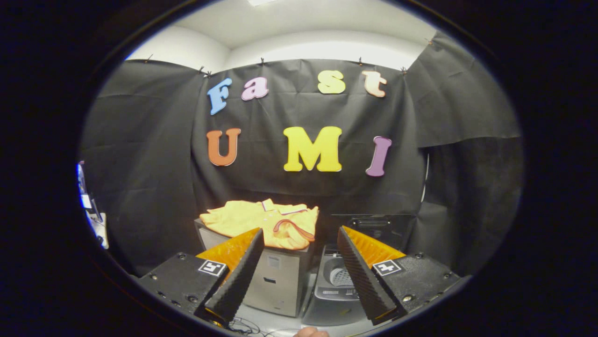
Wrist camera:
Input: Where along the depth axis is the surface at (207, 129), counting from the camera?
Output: 97.4 centimetres.
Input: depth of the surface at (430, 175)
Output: 73.4 centimetres.
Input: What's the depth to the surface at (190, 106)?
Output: 86.1 centimetres.
